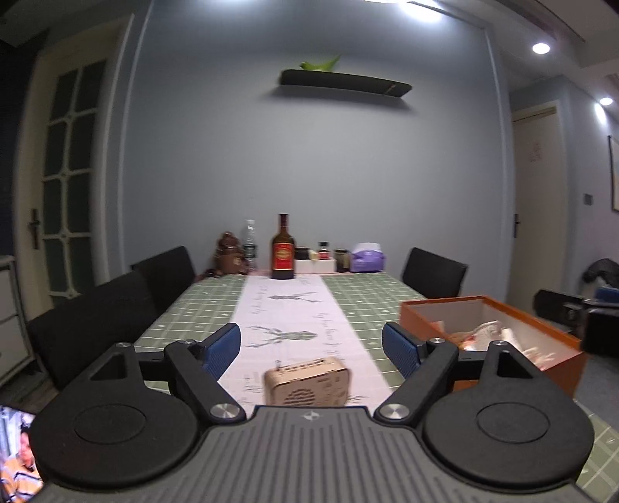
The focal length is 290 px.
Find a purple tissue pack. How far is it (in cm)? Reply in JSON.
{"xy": [368, 259], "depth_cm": 123.5}
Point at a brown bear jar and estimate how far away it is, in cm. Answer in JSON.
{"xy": [230, 255], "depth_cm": 116.0}
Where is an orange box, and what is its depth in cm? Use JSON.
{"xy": [542, 329], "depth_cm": 35.9}
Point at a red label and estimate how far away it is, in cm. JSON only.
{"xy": [282, 252], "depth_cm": 110.4}
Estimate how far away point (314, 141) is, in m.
1.22
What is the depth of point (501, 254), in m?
1.42
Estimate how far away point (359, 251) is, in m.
1.27
